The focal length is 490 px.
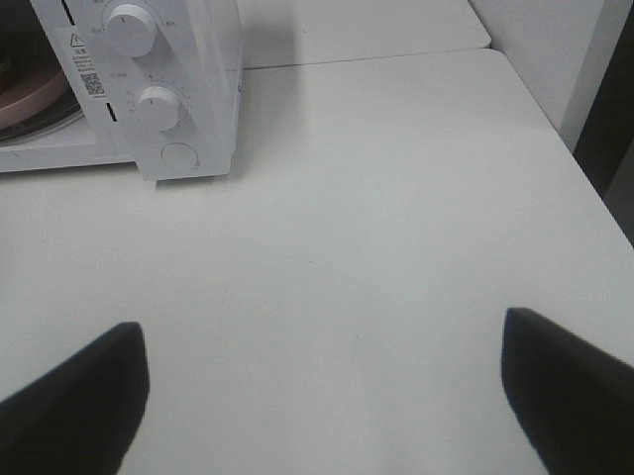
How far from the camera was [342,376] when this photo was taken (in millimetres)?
379

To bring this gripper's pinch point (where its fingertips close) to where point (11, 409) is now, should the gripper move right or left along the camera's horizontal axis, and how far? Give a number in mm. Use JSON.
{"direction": "left", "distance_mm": 49}

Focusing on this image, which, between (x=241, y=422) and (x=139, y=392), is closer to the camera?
(x=139, y=392)

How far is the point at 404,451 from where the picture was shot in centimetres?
34.0

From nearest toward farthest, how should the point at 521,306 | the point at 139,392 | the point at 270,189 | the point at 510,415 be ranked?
the point at 139,392
the point at 510,415
the point at 521,306
the point at 270,189

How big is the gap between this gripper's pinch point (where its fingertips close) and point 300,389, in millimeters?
271

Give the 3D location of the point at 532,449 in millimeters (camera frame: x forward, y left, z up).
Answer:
(337, -144, -155)

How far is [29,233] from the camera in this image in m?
0.501

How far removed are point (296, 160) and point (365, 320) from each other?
0.220m

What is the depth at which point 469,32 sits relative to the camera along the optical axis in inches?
29.52

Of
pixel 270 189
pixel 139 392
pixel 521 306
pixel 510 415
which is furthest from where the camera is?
pixel 270 189

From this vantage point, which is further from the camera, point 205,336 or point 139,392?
point 205,336

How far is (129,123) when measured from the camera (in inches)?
18.33

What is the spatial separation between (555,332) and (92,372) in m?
0.092

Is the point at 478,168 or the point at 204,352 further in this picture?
the point at 478,168

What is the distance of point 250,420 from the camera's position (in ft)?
1.181

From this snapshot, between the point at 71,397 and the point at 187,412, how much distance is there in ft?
1.002

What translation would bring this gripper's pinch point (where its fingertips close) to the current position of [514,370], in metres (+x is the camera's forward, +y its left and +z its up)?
(-0.006, -0.045, -0.003)

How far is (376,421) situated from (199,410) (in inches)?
5.10

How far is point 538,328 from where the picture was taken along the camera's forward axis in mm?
106

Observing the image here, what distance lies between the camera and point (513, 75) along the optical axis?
26.03 inches

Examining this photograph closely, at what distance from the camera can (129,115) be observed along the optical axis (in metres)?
0.459

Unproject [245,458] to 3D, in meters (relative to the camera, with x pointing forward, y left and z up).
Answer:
(0.342, 0.050, -0.163)

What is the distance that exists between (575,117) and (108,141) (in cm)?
50.5

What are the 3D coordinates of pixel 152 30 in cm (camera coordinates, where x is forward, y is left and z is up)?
(39.4, 13.1, 15.0)

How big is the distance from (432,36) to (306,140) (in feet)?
0.996

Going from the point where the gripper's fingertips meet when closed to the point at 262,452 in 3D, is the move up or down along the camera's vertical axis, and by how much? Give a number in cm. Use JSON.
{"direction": "down", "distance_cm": 12.9}
